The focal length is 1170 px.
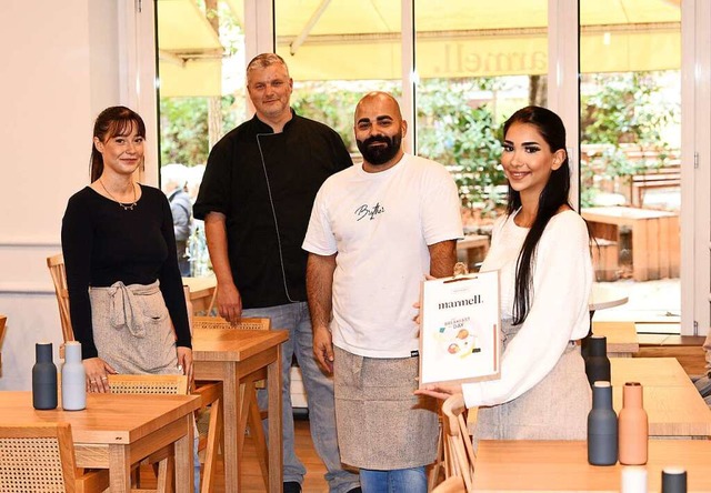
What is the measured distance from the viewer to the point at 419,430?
405 cm

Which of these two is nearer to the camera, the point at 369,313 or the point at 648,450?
the point at 648,450

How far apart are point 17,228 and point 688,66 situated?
3.84 m

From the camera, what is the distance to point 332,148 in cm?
515

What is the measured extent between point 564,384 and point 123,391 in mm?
1647

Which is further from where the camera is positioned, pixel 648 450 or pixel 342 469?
pixel 342 469

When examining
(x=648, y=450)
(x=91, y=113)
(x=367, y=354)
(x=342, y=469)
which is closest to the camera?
(x=648, y=450)

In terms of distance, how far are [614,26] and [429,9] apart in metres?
1.03

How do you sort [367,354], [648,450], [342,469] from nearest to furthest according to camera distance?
[648,450]
[367,354]
[342,469]

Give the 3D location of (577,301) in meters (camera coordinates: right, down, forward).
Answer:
(0.53, 0.13, 2.82)

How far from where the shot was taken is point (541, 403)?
288cm

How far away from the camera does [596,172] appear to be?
659cm

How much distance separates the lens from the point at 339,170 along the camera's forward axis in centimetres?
514

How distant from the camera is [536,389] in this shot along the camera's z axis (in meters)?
2.87

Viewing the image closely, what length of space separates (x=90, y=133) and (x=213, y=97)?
2.61 ft

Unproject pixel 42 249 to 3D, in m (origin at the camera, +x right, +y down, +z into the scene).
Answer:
(-1.76, 0.02, 6.61)

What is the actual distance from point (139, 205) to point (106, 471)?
3.49 feet

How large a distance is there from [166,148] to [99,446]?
405 cm

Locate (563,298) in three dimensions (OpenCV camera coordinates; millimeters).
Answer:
(497, 123, 2793)

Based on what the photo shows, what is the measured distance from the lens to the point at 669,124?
6.48m

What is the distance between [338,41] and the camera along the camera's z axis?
677 centimetres

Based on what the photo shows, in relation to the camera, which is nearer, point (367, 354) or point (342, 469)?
point (367, 354)

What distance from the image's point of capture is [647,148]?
6520 mm
